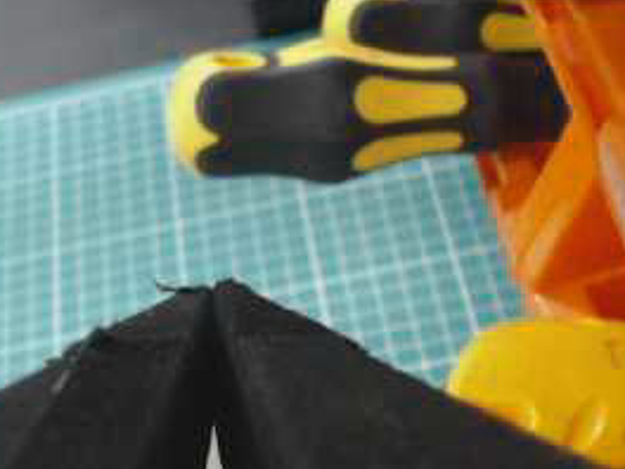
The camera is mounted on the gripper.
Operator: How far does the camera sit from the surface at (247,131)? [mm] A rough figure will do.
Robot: The camera is 321 mm from the surface at (247,131).
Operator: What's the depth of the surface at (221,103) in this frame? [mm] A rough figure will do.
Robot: The surface at (221,103) sits about 318 mm away.
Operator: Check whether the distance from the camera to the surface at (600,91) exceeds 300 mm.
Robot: no
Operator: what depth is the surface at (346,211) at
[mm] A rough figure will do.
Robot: Looks like 561 mm.
